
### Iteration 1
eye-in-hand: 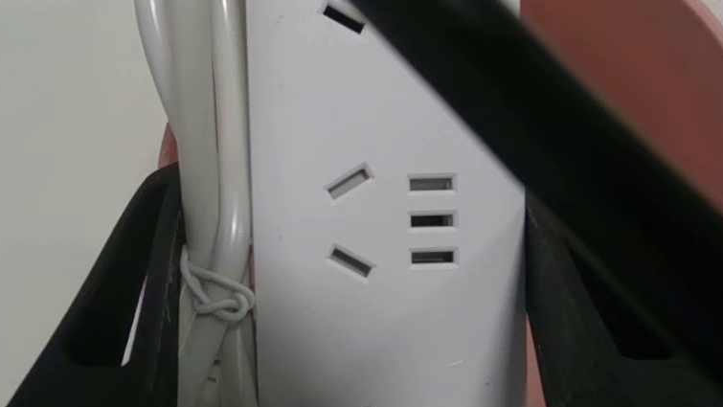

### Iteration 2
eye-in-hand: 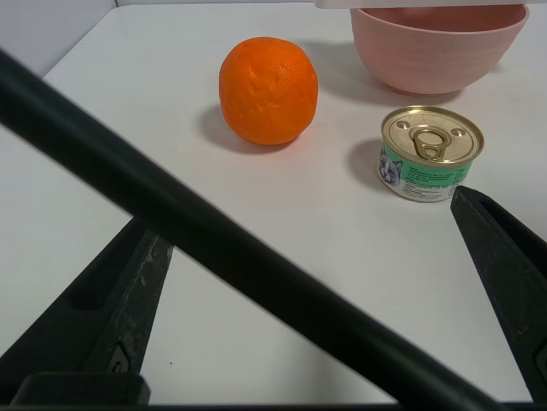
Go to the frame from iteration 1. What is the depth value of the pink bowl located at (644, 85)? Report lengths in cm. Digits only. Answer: 16
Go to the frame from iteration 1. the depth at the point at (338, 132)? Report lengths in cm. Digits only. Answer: 10
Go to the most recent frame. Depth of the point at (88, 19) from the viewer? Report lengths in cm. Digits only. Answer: 49
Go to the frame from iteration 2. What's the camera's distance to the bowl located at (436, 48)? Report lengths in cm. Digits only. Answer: 27
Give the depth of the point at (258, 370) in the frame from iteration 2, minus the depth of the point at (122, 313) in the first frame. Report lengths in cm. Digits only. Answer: 9
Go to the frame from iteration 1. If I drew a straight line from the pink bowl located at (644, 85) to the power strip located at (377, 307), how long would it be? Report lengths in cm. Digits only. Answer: 10
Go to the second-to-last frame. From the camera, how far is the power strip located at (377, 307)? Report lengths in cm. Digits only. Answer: 10
